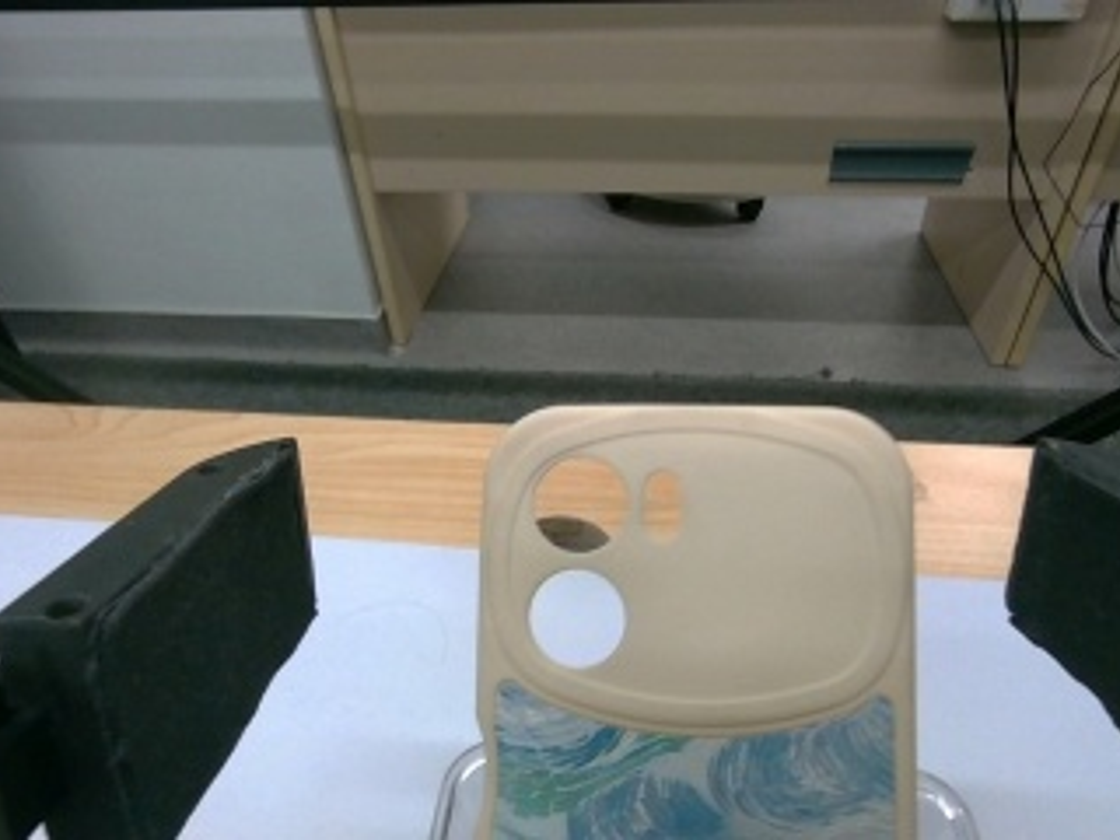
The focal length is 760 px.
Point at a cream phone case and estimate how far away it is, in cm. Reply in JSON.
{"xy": [729, 733], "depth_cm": 13.9}
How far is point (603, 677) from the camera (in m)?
0.143
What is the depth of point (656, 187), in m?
1.288
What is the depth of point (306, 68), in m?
1.198
